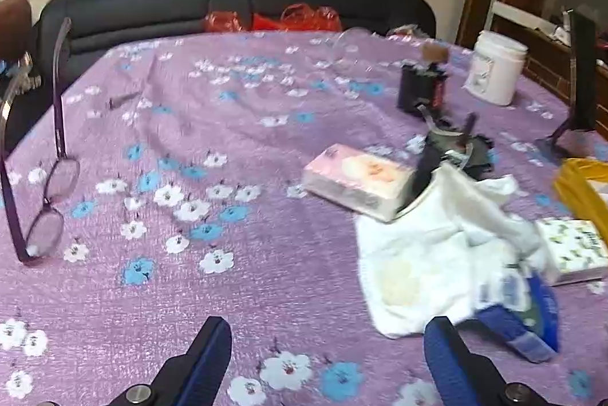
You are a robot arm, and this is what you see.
<question>Which is the far one, the pink tissue pack located at x=359, y=179 or the crumpled white cloth? Format: JSON</question>
<answer>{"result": "pink tissue pack"}</answer>
<question>I'm trying to figure out if the purple flowered tablecloth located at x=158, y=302 or the dark sofa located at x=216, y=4 is closer to the camera. Which? Format: JSON</question>
<answer>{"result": "purple flowered tablecloth"}</answer>
<question>Find the true width of the pink tissue pack located at x=359, y=179. Measure in centimeters. Format: JSON</question>
<answer>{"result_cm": 7.4}</answer>
<question>Which of the two, the leaf-patterned pack located at x=576, y=248 or the blue tissue pack located at x=519, y=325, is further from the camera? Format: JSON</question>
<answer>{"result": "leaf-patterned pack"}</answer>
<question>The dark sofa is how far from the blue tissue pack located at x=519, y=325 in centimeters? Format: JSON</question>
<answer>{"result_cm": 147.8}</answer>
